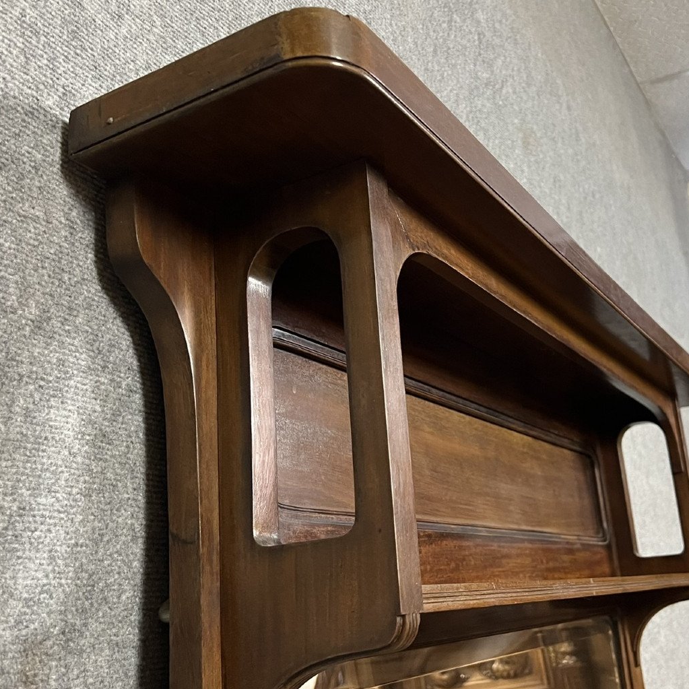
Question: depth from camera for the recessed wooden panel near (x=440, y=462)
Use cm. Round it. Digits only.
Answer: 149

Question: How much distance lies between the point at (x=186, y=495) and the recessed wooden panel near (x=440, y=462), point to point (cm)? Round it. Digits only.
Answer: 45

Question: At what distance from the camera does the point at (x=192, y=217) appear (cm)? Round it. Digits only.
Answer: 116

Question: What is the depth value of the point at (x=186, y=495) (cm)? Round it. Digits only.
Answer: 110

Question: Depth of the point at (x=52, y=108) from the viewer (cm)? Round it. Digits only.
Answer: 110

